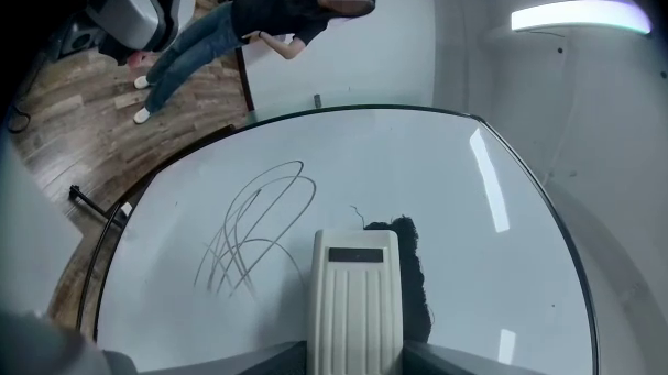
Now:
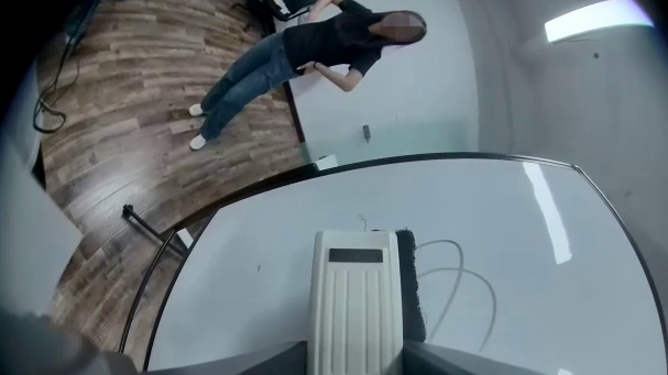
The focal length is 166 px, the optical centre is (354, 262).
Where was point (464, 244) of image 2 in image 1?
[309, 161]
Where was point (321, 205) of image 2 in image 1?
[225, 154]
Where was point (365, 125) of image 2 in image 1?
[317, 95]
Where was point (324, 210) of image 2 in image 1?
[225, 157]
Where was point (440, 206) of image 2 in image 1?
[305, 141]
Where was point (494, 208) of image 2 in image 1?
[351, 137]
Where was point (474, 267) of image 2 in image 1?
[308, 174]
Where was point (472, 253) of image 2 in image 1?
[312, 166]
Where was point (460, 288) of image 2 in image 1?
[291, 187]
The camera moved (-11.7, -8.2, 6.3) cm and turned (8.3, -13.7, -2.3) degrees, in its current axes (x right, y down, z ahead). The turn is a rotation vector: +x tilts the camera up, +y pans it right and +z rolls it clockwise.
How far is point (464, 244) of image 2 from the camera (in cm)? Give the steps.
Match in image 1: (309, 161)
Lens distortion: too large to triangulate
Depth ≈ 15.0 cm
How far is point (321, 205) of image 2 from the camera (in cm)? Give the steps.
Match in image 1: (225, 154)
Lens distortion: too large to triangulate
Depth ≈ 24.1 cm
